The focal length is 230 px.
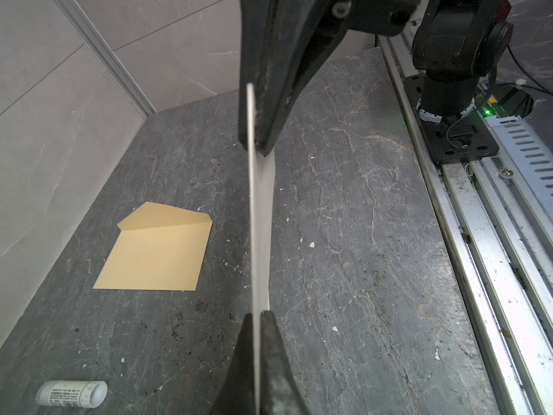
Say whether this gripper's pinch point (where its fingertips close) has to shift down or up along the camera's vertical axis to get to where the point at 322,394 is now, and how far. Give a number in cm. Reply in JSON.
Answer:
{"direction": "down", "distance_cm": 12.4}

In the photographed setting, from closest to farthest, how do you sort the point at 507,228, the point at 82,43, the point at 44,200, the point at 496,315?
1. the point at 496,315
2. the point at 507,228
3. the point at 44,200
4. the point at 82,43

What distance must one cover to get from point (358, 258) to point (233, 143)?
34.6 centimetres

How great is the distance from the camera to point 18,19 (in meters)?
0.452

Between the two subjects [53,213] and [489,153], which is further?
[53,213]

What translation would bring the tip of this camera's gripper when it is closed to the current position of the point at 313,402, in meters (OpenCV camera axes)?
(0.043, 0.130, 0.142)

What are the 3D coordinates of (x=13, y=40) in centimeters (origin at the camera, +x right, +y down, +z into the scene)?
(-56.9, -33.7, 44.3)

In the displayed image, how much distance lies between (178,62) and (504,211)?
2.559 ft

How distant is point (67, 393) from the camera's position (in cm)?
28.5

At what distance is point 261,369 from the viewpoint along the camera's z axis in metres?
0.072

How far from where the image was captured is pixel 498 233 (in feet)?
0.911

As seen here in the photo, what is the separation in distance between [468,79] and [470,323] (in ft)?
0.895

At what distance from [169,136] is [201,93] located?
0.207 metres

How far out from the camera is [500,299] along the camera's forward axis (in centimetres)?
24.1

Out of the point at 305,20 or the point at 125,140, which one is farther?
the point at 125,140

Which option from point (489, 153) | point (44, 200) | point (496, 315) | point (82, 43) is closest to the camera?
point (496, 315)

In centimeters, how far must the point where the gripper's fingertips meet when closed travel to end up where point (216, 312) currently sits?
24.3

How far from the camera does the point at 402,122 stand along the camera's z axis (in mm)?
393

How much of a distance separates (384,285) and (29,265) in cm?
66.3

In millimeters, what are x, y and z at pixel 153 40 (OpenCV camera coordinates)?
(-348, -441, 609)

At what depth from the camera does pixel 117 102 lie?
0.669 meters

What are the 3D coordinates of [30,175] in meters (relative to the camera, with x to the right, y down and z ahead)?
(-0.536, -0.064, 0.461)

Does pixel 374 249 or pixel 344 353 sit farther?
pixel 374 249

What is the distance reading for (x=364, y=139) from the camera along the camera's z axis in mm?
399

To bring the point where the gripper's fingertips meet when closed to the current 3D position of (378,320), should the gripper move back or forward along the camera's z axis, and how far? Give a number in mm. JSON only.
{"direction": "forward", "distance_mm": 163}

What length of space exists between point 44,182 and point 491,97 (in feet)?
2.825

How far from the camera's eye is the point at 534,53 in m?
0.385
